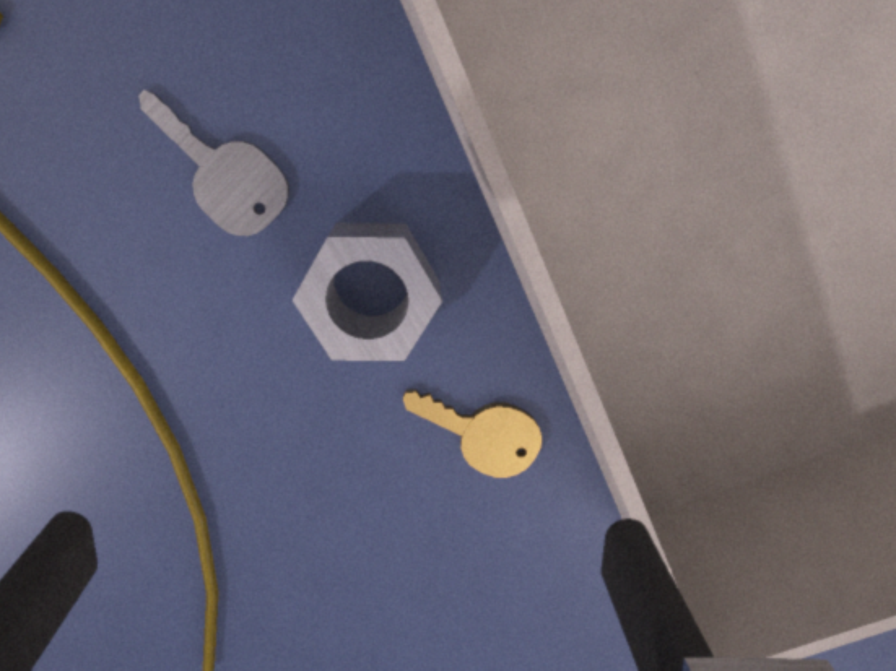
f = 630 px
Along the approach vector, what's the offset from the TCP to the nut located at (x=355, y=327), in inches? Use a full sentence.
The fingertips would come level with the nut located at (x=355, y=327) after a forward move of 3.8 in.
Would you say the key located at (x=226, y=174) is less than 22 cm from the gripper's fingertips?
Yes
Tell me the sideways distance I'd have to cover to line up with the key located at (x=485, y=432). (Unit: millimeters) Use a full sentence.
The side offset from the fingertips to the key located at (x=485, y=432) works out to 36 mm right.
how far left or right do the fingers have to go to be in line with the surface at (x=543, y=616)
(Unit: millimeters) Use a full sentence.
Measured left/right from the fingertips, the surface at (x=543, y=616) sits 62 mm right.
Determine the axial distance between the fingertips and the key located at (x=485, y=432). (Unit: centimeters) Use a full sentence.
The forward offset of the key located at (x=485, y=432) from the gripper's fingertips along the gripper's pointing direction is 10.5 cm.
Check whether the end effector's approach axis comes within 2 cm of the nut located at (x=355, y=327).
Yes
